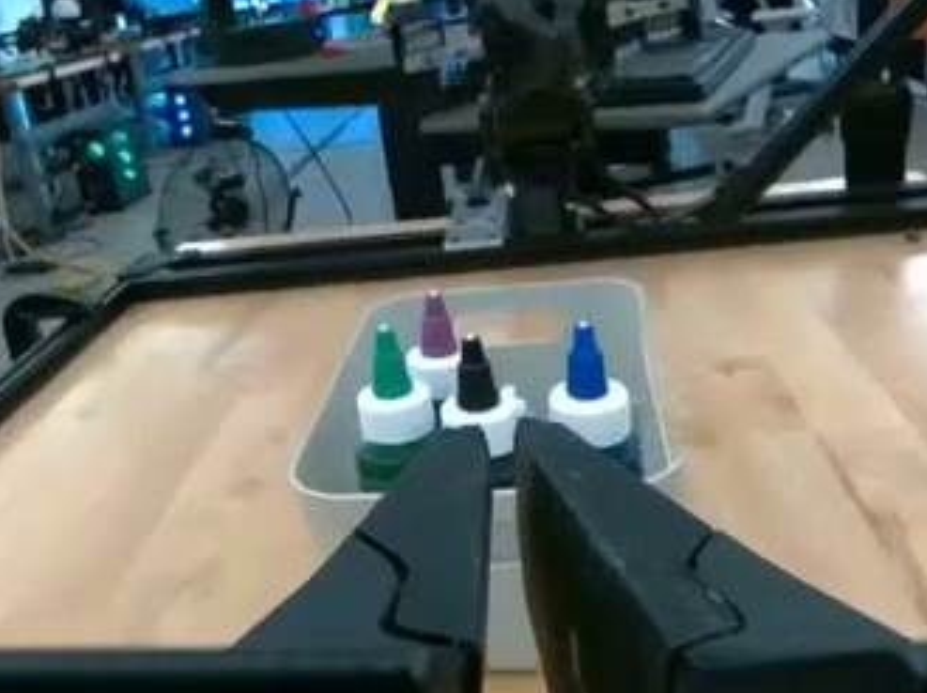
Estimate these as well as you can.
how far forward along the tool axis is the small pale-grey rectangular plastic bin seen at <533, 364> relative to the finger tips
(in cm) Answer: 34.1 cm
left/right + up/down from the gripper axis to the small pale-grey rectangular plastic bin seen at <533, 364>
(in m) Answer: Right by 0.055 m, then down by 0.147 m
